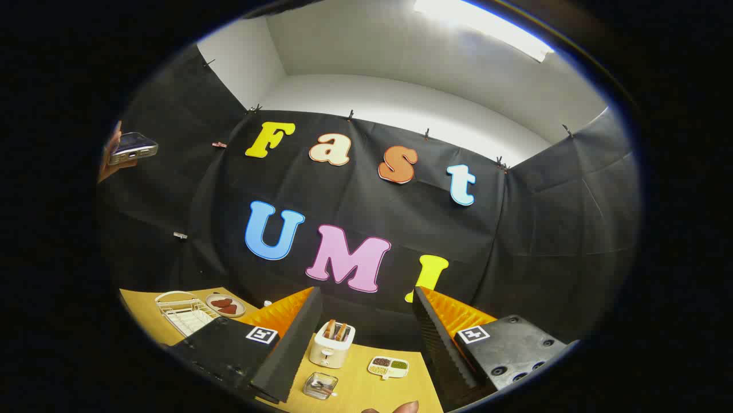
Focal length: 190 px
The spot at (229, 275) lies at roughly 79.2 cm from the camera.
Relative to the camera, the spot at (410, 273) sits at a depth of 84.9 cm.
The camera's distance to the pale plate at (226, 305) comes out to 56.2 cm.
